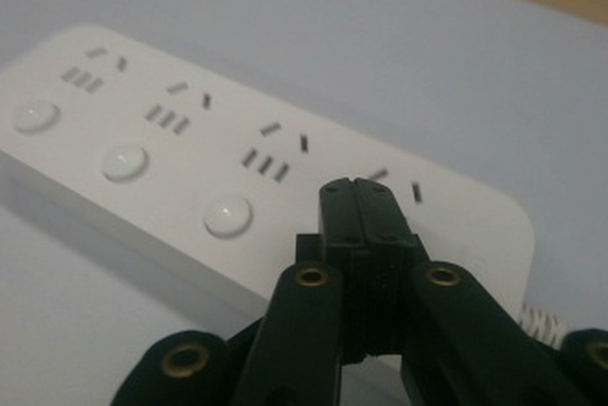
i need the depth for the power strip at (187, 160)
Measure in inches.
5.3 inches, roughly.
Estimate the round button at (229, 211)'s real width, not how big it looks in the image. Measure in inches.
It's about 0.6 inches across.
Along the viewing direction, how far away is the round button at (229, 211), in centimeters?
12.3 centimeters from the camera.
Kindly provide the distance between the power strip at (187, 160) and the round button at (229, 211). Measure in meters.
Approximately 0.026 meters.
